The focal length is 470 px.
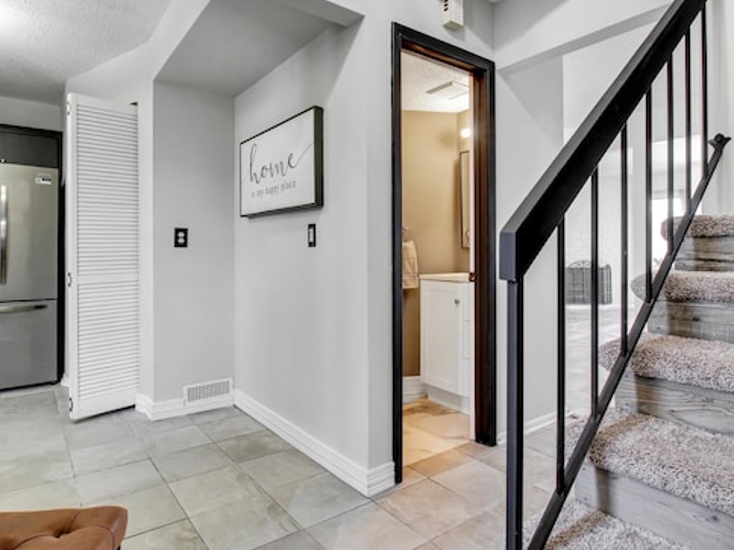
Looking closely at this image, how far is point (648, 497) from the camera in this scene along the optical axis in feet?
3.67

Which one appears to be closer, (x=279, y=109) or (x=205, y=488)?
(x=205, y=488)

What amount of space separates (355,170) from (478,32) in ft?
3.79

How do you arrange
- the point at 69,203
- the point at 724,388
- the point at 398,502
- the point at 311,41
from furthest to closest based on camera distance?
the point at 69,203, the point at 311,41, the point at 398,502, the point at 724,388

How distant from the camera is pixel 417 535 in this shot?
6.16 feet

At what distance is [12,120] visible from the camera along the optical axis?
4378 millimetres

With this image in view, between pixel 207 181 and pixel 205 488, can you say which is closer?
pixel 205 488

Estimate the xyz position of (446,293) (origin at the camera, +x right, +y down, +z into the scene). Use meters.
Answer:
(0.58, 0.13, 3.43)

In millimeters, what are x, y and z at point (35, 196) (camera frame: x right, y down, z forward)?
(-2896, -690, 4039)

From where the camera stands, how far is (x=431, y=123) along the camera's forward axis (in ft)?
12.7

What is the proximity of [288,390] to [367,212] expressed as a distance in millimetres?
1304

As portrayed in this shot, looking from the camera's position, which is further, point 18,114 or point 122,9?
point 18,114

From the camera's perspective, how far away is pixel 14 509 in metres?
2.06

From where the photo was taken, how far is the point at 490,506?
2087mm

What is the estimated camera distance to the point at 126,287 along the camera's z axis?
3350mm

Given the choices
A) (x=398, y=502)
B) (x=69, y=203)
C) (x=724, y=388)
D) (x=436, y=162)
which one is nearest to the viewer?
(x=724, y=388)

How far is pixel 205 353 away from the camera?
3.46m

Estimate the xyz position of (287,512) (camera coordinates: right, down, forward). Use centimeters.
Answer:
(-35, 103, 205)

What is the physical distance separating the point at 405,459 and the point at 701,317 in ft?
5.41

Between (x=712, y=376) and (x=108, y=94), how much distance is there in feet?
13.8

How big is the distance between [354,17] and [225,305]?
2.25m

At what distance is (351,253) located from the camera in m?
2.30

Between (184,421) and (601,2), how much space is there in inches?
136
